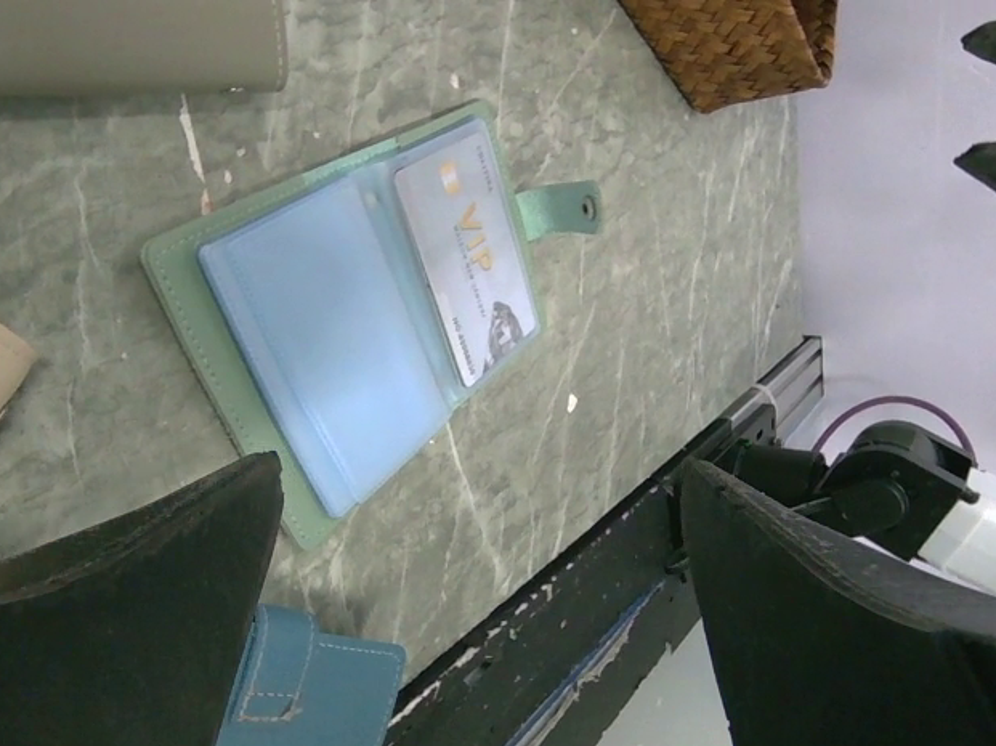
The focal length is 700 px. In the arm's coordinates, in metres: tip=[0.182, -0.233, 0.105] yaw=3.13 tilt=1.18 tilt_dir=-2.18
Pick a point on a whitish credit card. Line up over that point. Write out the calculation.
Whitish credit card: at (449, 185)
Spot straight below the gripper: (230, 442)
Gap right in the image ≈ 0.079 m
Gap up in the image ≈ 0.091 m
Image right, in the arm's axes = (cos(yaw), sin(yaw)) = (cos(3.13), sin(3.13)) = (-1.000, 0.012)
Image up, in the arm's axes = (-sin(yaw), cos(yaw)) = (-0.012, -1.000)
Move = gap right · image right + gap up · image up = 0.079 · (-1.000, 0.012) + 0.091 · (-0.012, -1.000) = (-0.080, -0.090) m
Target = tip + move = (0.182, -0.233) + (-0.080, -0.090) = (0.102, -0.323) m
Distance to move = √((-0.080)² + (-0.090)²) = 0.120 m
Lined up already (within 0.02 m)? 0.120 ≥ 0.02, so no
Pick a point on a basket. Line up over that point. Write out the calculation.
Basket: at (741, 48)
Spot straight below the gripper: (230, 442)
Gap right in the image ≈ 0.269 m
Gap up in the image ≈ 0.202 m
Image right, in the arm's axes = (cos(yaw), sin(yaw)) = (cos(3.13), sin(3.13)) = (-1.000, 0.012)
Image up, in the arm's axes = (-sin(yaw), cos(yaw)) = (-0.012, -1.000)
Move = gap right · image right + gap up · image up = 0.269 · (-1.000, 0.012) + 0.202 · (-0.012, -1.000) = (-0.271, -0.199) m
Target = tip + move = (0.182, -0.233) + (-0.271, -0.199) = (-0.089, -0.432) m
Distance to move = √((-0.271)² + (-0.199)²) = 0.336 m
Lined up already (within 0.02 m)? 0.336 ≥ 0.02, so no
